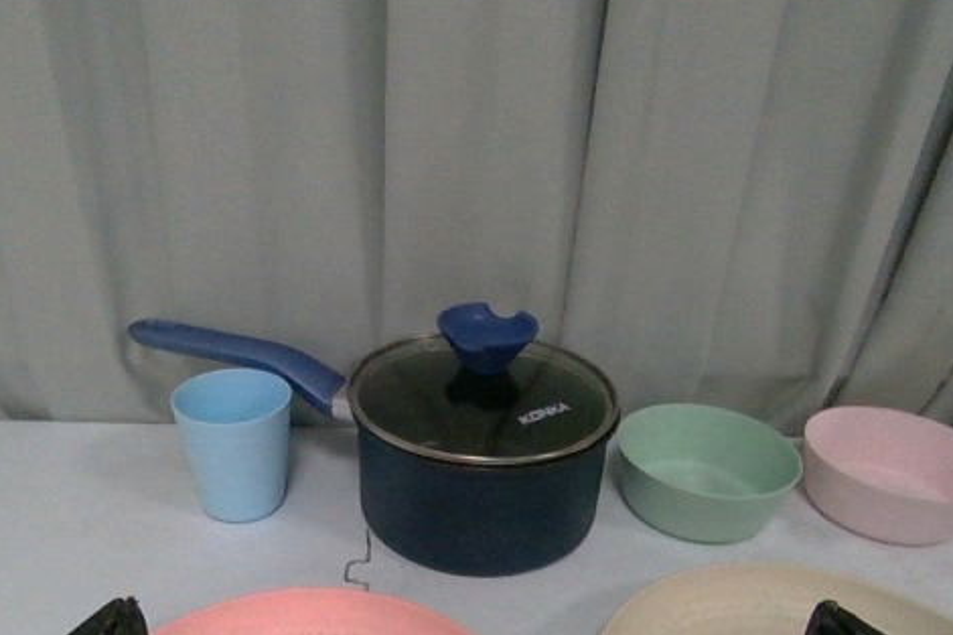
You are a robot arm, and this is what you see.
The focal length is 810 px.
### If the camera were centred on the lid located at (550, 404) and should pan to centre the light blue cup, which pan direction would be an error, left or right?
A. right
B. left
A

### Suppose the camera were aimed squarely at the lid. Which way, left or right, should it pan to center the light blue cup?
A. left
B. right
A

